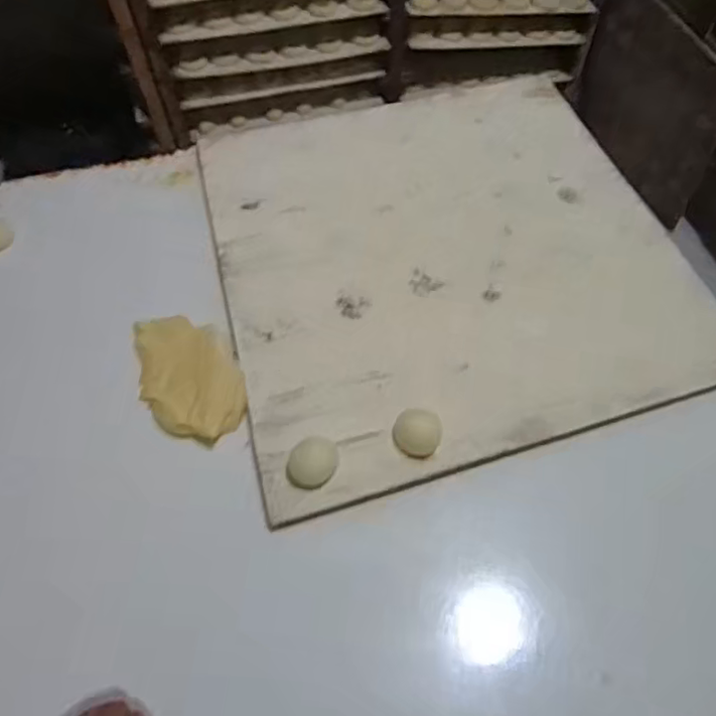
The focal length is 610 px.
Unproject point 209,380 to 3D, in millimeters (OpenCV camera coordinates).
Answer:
(-160, 20, 690)

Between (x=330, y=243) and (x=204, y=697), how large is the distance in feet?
1.648

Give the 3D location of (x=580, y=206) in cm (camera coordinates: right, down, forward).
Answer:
(30.9, -21.0, 80.5)

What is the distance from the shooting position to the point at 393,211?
810mm

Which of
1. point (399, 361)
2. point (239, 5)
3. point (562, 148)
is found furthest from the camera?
point (239, 5)

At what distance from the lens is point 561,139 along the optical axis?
87.4 centimetres

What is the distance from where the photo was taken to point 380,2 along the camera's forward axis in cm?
145.5

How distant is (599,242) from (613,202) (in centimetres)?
8.9

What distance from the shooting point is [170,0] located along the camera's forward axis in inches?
53.15

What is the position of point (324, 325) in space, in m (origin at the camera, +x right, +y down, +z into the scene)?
(-0.037, -0.042, 0.729)

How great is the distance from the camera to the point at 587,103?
6.112ft

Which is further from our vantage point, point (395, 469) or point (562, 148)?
point (562, 148)

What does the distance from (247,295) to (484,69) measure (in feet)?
4.494

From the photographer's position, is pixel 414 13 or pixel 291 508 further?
pixel 414 13

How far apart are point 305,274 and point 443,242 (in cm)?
18.5

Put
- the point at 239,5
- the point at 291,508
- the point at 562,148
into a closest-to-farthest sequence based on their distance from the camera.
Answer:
the point at 291,508 → the point at 562,148 → the point at 239,5

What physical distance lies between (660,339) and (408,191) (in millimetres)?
377

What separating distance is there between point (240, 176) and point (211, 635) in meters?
0.564

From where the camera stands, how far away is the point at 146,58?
1458 mm

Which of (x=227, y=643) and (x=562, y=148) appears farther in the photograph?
(x=562, y=148)

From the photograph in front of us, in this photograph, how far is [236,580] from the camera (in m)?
0.647

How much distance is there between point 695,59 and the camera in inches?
53.52

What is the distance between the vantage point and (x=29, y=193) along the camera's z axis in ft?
2.896
